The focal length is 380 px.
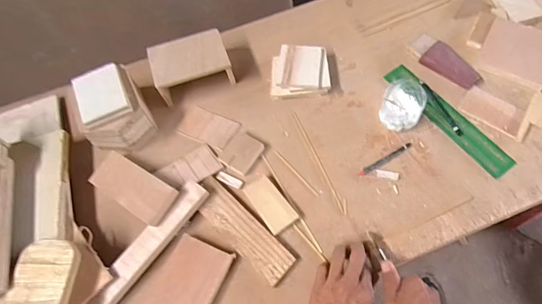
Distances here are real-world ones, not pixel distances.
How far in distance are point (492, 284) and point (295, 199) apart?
3.272 ft

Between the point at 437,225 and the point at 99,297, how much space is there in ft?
1.617

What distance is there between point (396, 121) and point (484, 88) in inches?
7.17

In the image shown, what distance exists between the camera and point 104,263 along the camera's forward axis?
56.1cm

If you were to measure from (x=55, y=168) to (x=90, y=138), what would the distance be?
7.0 cm

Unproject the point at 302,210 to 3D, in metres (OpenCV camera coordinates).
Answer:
(0.048, 0.089, 0.587)

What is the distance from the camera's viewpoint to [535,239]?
1.219 meters

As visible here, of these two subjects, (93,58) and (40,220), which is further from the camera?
(93,58)

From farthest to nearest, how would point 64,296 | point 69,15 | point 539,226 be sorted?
point 539,226 > point 69,15 > point 64,296

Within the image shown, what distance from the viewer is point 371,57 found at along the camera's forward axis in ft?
2.291

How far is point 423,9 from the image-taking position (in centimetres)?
72.2

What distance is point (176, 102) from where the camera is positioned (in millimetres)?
699

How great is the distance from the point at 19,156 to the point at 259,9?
640mm

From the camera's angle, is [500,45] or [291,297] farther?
[500,45]

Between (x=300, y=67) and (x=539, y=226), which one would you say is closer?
(x=300, y=67)

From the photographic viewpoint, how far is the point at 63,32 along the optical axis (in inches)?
36.45

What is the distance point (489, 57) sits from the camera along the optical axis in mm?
649

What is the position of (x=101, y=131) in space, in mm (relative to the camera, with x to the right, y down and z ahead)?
(-260, -33, 603)

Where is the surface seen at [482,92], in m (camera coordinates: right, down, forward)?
(0.363, -0.102, 0.631)

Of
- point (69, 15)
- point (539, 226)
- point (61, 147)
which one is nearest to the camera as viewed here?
point (61, 147)

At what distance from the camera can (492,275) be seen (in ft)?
4.038

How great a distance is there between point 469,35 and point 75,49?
894mm

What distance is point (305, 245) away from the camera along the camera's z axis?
567mm
